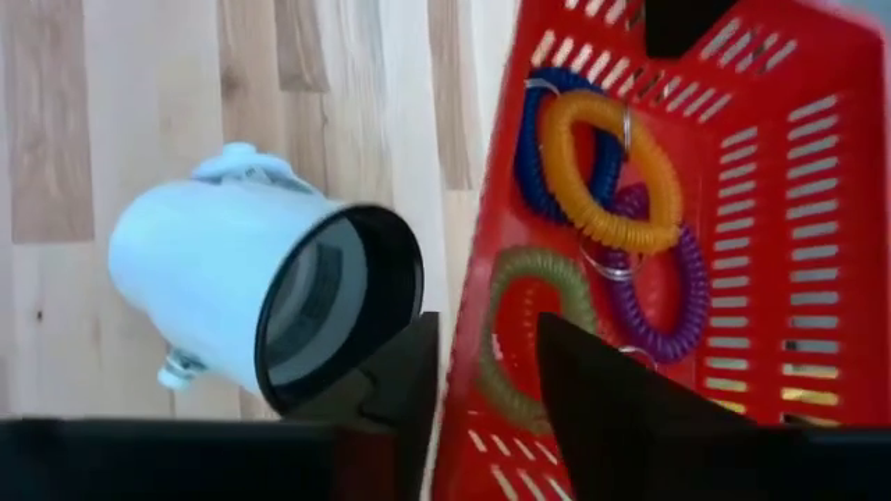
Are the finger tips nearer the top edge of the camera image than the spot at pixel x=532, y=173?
no

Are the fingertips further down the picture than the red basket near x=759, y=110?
yes

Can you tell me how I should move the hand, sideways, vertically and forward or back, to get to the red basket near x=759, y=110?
right by 0.098 m, then up by 0.047 m, then forward by 0.067 m

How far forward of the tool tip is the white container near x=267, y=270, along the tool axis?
0.072 m

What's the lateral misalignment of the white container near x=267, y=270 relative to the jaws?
left by 0.082 m

